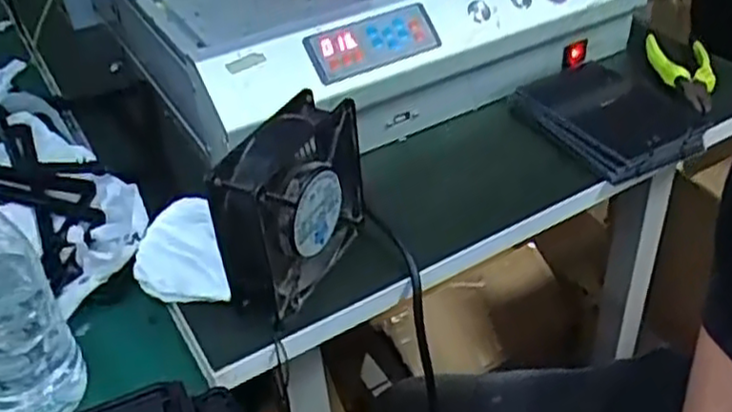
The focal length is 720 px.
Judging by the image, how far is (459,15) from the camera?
59.9 centimetres

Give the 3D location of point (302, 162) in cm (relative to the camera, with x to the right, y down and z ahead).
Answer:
(-4.1, -2.8, 47.1)

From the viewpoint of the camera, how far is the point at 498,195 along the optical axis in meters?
0.74

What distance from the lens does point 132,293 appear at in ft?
1.74

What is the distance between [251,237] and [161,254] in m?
0.10

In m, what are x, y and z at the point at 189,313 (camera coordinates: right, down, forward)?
(-0.122, 0.074, 0.506)

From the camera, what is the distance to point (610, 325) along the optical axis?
0.86 m

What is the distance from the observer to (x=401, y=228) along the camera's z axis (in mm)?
714

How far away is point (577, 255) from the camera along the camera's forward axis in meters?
1.07

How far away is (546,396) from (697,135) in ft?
0.83

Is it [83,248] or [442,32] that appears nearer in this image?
[83,248]

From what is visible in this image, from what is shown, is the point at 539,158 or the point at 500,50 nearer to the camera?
the point at 500,50

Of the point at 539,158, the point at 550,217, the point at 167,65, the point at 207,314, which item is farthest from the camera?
the point at 539,158

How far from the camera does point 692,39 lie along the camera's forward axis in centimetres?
71.4

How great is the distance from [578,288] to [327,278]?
68.2 centimetres

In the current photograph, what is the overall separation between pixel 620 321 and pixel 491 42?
41.6 cm

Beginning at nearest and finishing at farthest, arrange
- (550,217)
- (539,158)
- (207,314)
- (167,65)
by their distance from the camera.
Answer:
(207,314) → (550,217) → (167,65) → (539,158)

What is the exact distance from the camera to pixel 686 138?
0.59 meters

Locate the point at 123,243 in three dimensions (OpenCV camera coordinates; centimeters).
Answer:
(-18.3, 2.8, 55.4)

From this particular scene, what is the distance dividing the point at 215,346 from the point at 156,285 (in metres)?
0.07

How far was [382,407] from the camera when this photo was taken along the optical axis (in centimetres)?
81.9

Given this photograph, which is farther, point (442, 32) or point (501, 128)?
point (501, 128)

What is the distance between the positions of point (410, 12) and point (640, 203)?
1.154 ft
